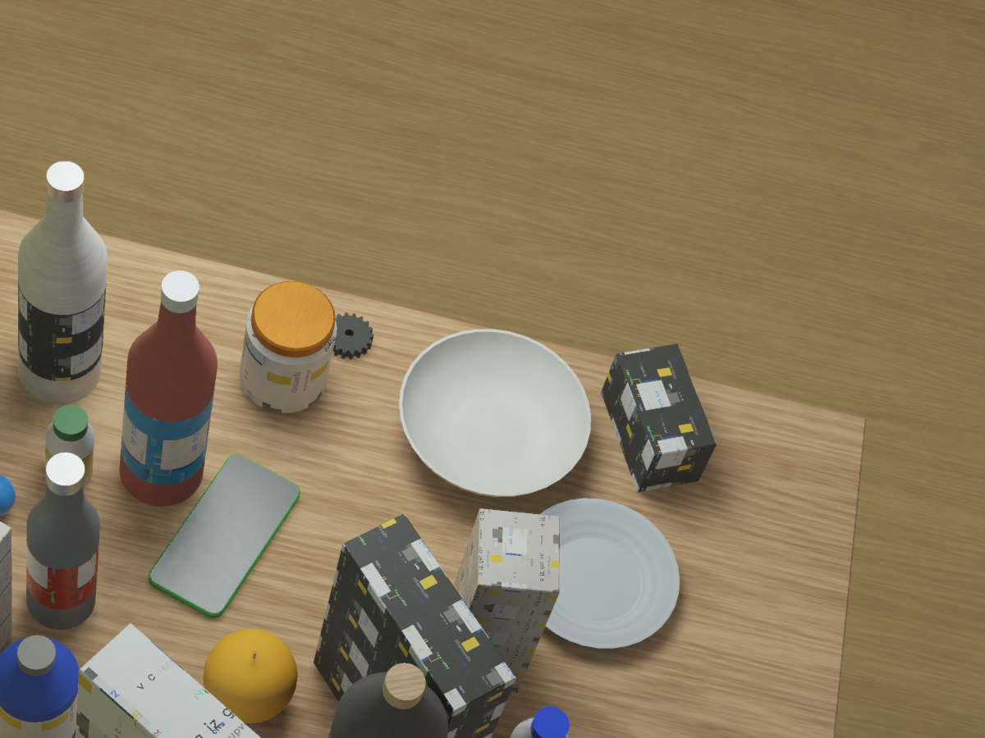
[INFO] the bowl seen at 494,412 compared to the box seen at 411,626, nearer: the box
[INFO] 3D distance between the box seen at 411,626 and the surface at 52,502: 0.3 m
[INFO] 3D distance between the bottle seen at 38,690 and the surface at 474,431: 0.5 m
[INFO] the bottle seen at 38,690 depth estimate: 1.9 m
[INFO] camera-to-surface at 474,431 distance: 2.2 m
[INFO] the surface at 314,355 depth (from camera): 2.1 m
